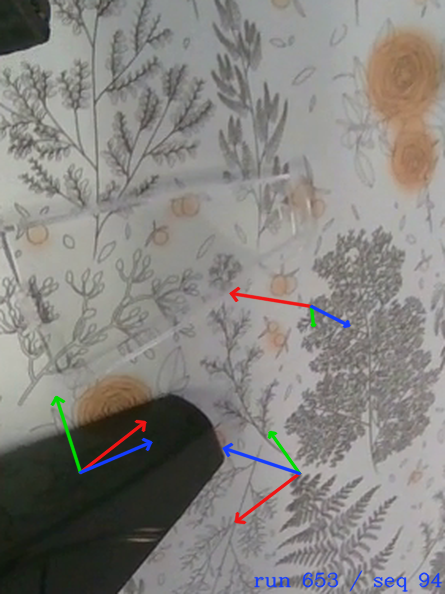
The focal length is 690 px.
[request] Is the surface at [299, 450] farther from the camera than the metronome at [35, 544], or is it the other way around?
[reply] surface at [299, 450]
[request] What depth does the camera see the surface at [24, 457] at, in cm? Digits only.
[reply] 31.3
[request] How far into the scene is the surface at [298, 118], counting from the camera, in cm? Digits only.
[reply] 33.3
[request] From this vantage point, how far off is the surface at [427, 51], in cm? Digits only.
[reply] 35.1
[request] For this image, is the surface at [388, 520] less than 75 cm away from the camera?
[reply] yes
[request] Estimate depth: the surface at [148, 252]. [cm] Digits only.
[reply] 32.2
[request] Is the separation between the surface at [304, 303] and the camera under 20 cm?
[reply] no
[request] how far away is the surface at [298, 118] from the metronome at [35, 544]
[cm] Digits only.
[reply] 22.2
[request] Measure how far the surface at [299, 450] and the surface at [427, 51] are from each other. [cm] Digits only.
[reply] 22.5
